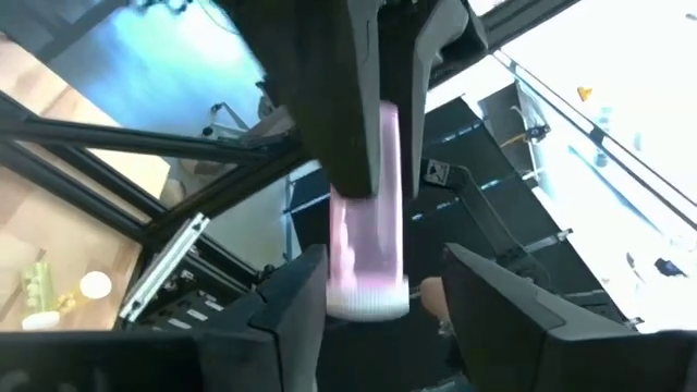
Prompt: How far is the small pink bottle from me, looking through this camera?
Response: About 10.0 cm.

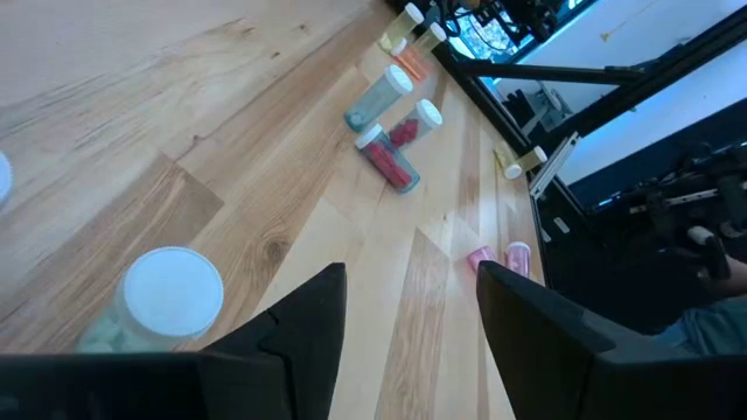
Prompt: How far is the small pink bottle near (517, 250) from me, looking through this camera?
Response: About 43.4 cm.

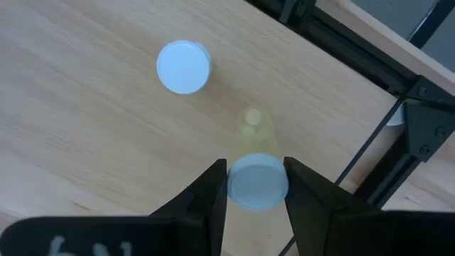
Prompt: How far is the white cap near (183, 57) from me, looking through this camera?
Response: About 11.1 cm.

